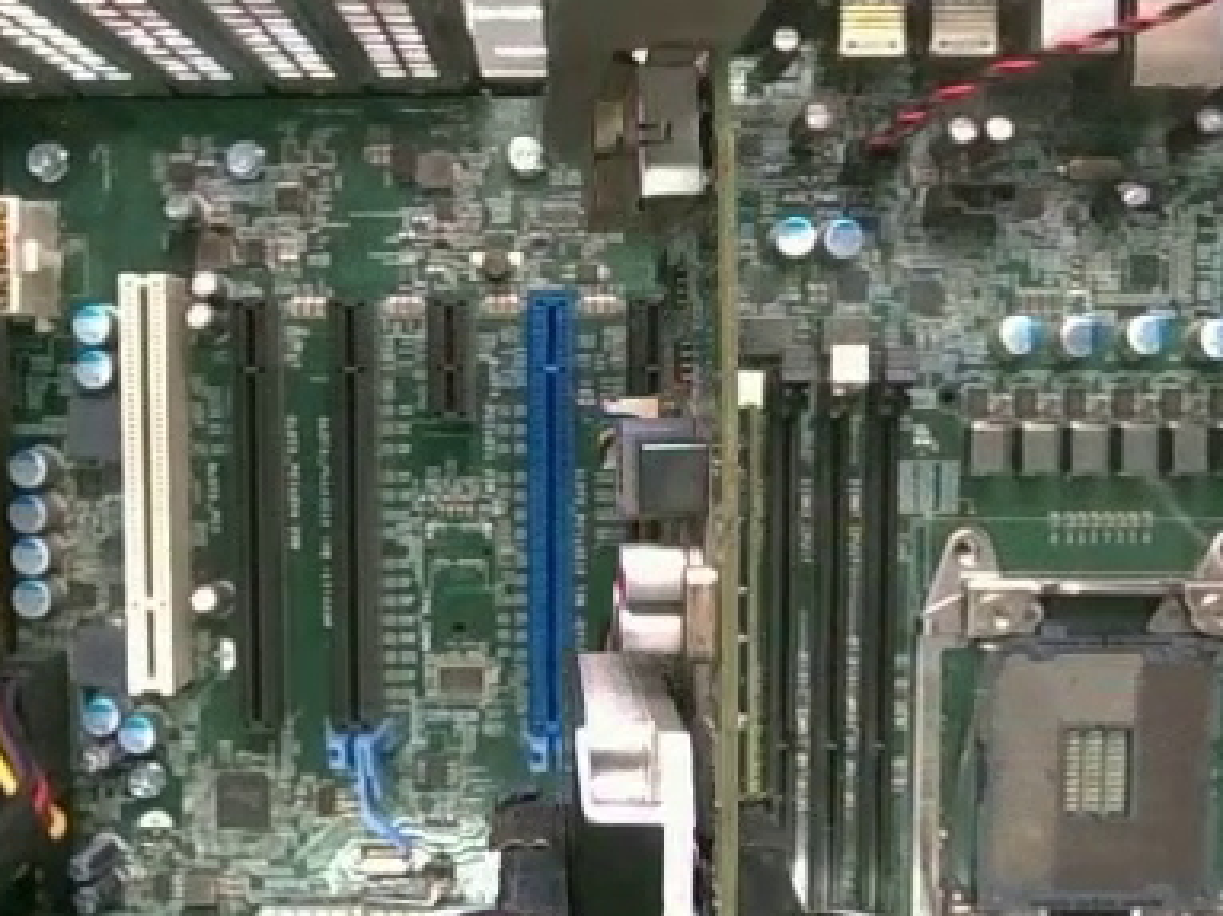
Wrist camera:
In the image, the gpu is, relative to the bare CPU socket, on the left.
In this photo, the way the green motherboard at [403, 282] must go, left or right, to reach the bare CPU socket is right.
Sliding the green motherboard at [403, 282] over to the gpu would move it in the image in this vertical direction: down.
